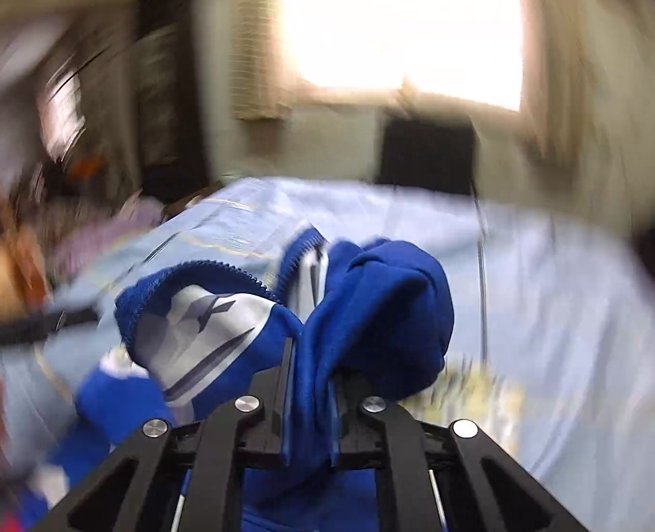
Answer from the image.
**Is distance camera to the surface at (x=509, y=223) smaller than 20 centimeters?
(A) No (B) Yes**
A

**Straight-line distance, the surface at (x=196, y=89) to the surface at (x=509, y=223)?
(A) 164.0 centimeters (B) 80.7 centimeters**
A

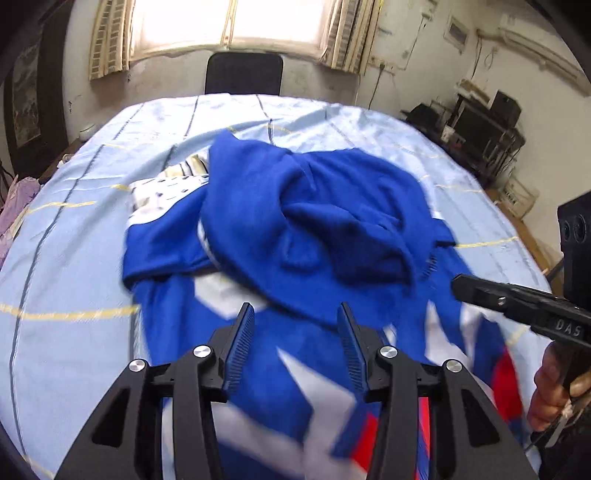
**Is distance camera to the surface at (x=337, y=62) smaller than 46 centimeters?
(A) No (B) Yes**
A

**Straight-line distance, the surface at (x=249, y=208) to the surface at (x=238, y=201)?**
1.0 centimeters.

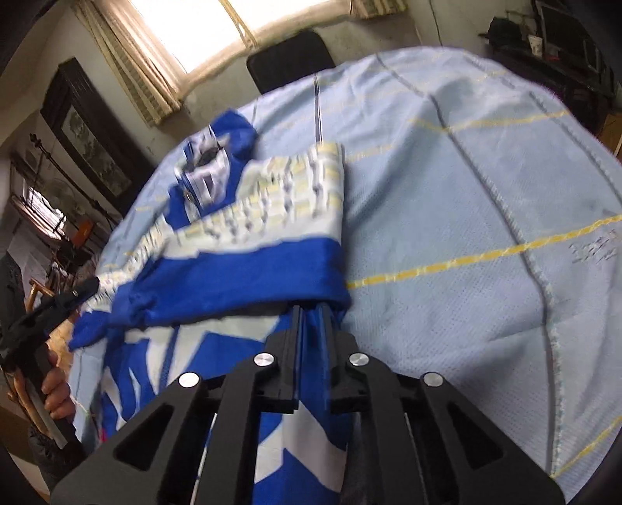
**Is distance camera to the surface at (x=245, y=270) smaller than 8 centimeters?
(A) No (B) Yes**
A

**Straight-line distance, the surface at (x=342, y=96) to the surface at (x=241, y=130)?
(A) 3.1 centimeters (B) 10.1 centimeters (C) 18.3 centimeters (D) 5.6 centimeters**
C

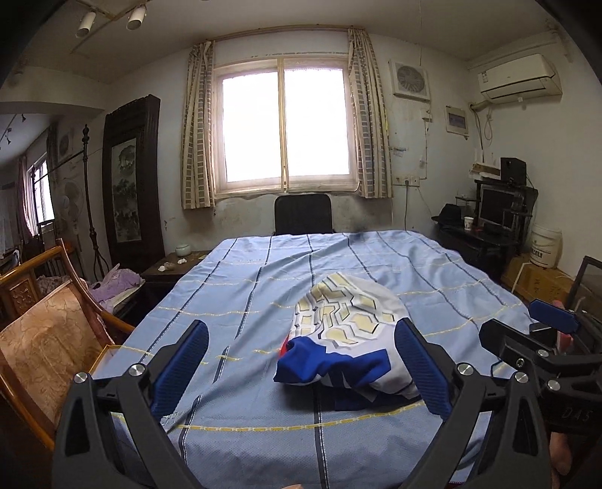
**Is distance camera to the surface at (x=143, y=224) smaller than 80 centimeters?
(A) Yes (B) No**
B

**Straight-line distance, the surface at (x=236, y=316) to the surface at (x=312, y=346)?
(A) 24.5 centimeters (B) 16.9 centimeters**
A

